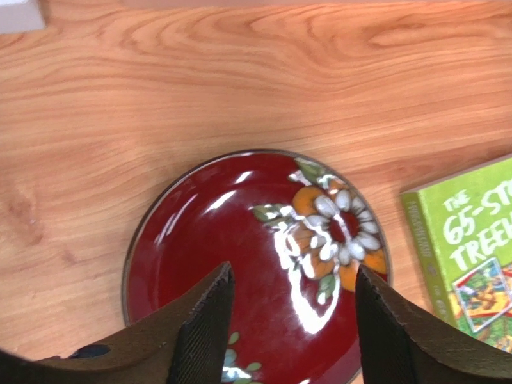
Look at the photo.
From the wrist camera's view, on which side of the gripper, right or left, could another object sit while sharing the green book's side?
A. left
B. right
B. right
In a 180-degree rotated copy of this photo, is the gripper to the right of the green book?
A. yes
B. no
A. yes
